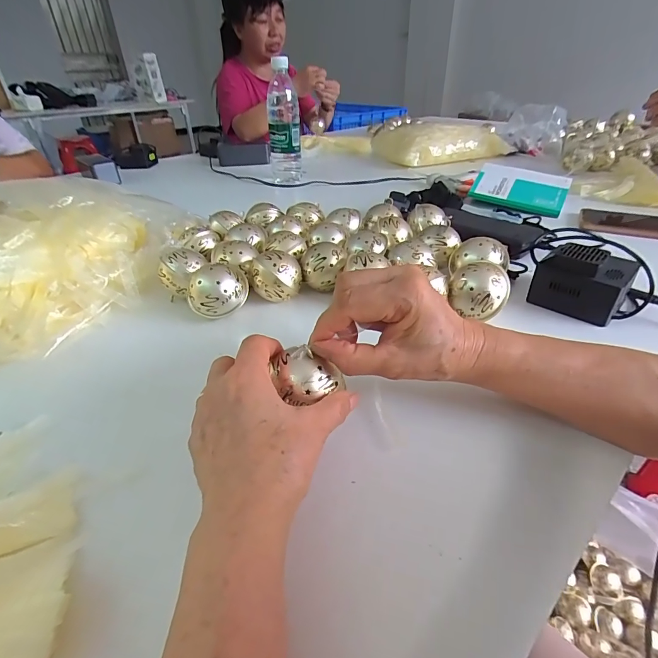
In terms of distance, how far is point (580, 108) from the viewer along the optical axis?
3.302ft

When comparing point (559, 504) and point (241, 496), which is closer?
point (241, 496)

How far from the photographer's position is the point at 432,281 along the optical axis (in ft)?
1.17

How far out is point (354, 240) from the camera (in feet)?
1.46

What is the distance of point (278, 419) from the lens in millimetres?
200

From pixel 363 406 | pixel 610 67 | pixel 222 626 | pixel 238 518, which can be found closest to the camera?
pixel 222 626

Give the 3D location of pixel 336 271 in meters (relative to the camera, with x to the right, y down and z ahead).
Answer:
(0.008, -0.062, 0.413)

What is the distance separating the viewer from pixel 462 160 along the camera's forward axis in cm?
98.3

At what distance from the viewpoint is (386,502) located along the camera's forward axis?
0.768 feet

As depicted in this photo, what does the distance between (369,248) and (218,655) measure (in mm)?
376

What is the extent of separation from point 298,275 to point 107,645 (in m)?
0.31

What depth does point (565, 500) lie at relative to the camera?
0.761 ft

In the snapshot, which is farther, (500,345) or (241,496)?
(500,345)

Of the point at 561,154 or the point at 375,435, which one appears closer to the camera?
the point at 375,435

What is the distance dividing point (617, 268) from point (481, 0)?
409 millimetres

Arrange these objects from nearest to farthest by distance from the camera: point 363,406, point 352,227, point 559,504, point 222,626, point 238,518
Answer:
1. point 222,626
2. point 238,518
3. point 559,504
4. point 363,406
5. point 352,227

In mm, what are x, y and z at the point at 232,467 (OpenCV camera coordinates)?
(-46, 66, 181)

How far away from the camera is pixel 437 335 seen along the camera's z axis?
0.24 meters

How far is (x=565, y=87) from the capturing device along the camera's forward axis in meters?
0.90

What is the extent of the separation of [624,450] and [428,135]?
2.888ft

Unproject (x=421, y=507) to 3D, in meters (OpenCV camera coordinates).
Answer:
(0.056, 0.108, 0.232)

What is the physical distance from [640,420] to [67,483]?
36.3 centimetres

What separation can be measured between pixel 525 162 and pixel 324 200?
554 millimetres
